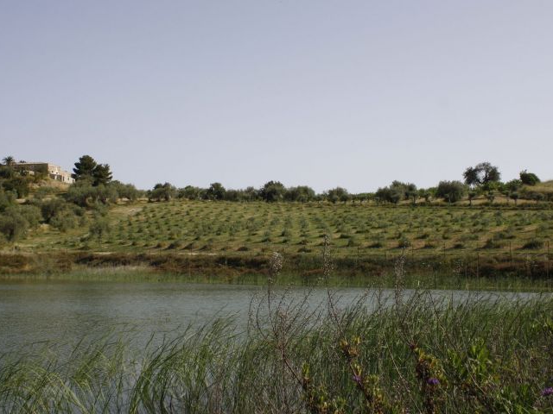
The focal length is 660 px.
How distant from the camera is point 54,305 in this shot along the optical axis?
81.2 ft

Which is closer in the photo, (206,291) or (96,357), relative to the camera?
(96,357)

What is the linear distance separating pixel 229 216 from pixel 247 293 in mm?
40442

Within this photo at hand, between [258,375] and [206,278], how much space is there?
30.9 metres

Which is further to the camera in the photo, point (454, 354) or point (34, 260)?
point (34, 260)

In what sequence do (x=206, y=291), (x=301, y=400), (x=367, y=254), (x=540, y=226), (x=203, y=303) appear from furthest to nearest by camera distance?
(x=540, y=226) → (x=367, y=254) → (x=206, y=291) → (x=203, y=303) → (x=301, y=400)

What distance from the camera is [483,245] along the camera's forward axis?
43.2m

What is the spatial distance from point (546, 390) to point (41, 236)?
6119 centimetres

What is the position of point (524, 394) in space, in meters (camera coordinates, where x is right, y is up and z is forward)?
(1.63, -1.24, 4.38)

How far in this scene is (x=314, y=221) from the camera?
6504cm

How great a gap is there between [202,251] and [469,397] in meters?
44.1

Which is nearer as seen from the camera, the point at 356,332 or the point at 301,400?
the point at 301,400

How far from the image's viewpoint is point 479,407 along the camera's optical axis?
4.23 metres

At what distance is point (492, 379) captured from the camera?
468cm

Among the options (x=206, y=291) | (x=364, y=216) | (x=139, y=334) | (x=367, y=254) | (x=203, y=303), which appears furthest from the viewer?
(x=364, y=216)

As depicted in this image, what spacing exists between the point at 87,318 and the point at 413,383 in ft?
49.0

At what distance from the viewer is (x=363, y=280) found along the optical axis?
31191 millimetres

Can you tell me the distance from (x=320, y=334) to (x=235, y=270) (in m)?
30.2

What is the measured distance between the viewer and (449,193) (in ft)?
254

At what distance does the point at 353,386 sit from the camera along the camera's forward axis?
24.5 ft

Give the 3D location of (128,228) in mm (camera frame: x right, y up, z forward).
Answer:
(-14234, -2114, 62515)

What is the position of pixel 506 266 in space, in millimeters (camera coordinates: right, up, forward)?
(11956, -3076, 34526)

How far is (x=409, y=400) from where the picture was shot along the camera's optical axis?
236 inches
